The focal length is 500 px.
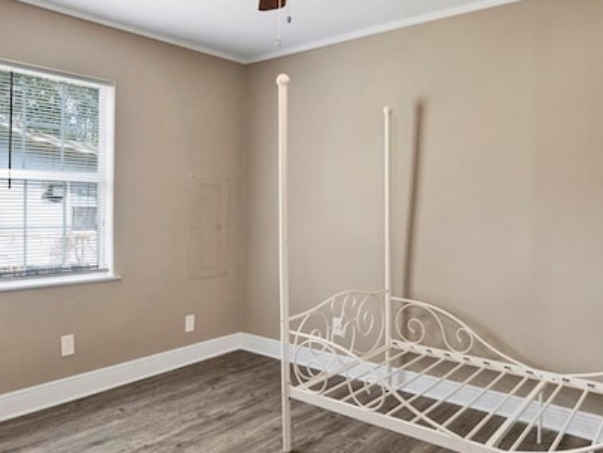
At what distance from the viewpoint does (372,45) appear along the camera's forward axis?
3665mm

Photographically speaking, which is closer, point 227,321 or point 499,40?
point 499,40

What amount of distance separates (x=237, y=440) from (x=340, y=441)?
58cm

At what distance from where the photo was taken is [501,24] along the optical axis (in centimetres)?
309

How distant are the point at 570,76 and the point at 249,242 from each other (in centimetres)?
279

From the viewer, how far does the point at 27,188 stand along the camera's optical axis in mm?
3239

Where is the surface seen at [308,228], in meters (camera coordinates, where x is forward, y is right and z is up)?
(4.08, 0.06, -0.02)

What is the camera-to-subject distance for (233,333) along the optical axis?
451 cm

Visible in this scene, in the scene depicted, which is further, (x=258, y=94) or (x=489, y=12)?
(x=258, y=94)

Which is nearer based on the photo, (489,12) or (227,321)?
(489,12)

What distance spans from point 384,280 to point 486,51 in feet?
5.41

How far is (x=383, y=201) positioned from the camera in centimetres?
363

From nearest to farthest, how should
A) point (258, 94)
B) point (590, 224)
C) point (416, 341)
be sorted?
point (590, 224), point (416, 341), point (258, 94)

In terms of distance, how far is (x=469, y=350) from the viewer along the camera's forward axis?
3256 millimetres

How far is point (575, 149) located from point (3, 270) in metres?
3.51

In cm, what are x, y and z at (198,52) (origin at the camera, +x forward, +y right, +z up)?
(410, -84, 142)

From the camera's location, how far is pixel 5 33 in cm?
303

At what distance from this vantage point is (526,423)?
300 cm

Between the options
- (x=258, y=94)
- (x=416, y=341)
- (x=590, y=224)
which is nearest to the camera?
(x=590, y=224)

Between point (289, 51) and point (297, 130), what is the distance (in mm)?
660

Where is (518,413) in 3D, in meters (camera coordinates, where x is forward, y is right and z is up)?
(2.21, 0.95, -0.82)

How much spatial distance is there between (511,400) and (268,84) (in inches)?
120

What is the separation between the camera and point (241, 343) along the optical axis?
4557mm
